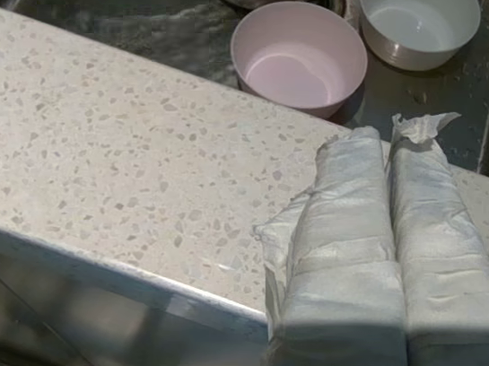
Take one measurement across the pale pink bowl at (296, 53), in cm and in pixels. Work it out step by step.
True size ≈ 12.7 cm
Endpoints: (233, 33), (364, 76)
Size in pixels = √((364 − 233)² + (76 − 33)²) = 138 px
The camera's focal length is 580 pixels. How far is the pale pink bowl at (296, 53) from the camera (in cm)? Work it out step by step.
Depth = focal length × true size ÷ size in pixels = 580 × 12.7 ÷ 138 = 53.4 cm
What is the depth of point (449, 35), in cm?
59.3
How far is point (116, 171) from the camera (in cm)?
24.0
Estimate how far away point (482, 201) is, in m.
0.264
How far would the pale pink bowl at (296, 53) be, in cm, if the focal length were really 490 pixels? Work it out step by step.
Depth = focal length × true size ÷ size in pixels = 490 × 12.7 ÷ 138 = 45.1 cm
